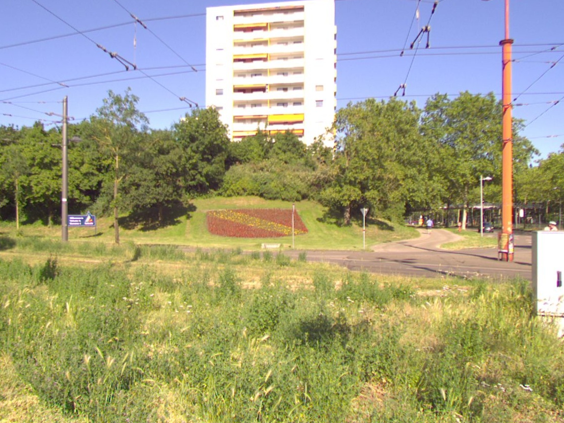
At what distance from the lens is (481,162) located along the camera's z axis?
7077 centimetres

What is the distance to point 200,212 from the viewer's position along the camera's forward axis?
5050 centimetres

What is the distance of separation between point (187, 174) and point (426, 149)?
3725 centimetres

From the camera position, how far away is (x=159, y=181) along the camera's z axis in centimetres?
4433

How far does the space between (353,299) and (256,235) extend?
34.3 m

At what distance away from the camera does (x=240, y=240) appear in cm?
4183

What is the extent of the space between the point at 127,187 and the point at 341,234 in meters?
19.3

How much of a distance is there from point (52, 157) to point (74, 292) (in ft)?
160

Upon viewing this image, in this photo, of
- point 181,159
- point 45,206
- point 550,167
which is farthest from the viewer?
point 550,167

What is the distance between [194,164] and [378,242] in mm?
19509

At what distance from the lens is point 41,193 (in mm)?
48749

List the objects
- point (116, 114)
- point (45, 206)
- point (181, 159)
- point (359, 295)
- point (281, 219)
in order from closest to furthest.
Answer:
point (359, 295), point (116, 114), point (181, 159), point (281, 219), point (45, 206)

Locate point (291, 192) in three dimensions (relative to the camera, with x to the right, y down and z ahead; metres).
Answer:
(0.88, -1.87, 53.23)

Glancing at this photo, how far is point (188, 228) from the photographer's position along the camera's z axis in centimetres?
4672

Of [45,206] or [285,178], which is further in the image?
[45,206]

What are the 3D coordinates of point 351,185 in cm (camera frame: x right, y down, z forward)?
(619, -230, 4696)

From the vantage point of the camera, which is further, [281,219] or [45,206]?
[45,206]

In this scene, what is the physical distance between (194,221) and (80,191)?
20011mm

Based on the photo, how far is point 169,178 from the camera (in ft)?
148

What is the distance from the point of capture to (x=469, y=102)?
239 feet

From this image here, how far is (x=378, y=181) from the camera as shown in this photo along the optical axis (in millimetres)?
47509

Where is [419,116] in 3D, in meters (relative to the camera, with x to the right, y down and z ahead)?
(19.50, -13.29, 75.22)

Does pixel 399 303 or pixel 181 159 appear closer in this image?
pixel 399 303
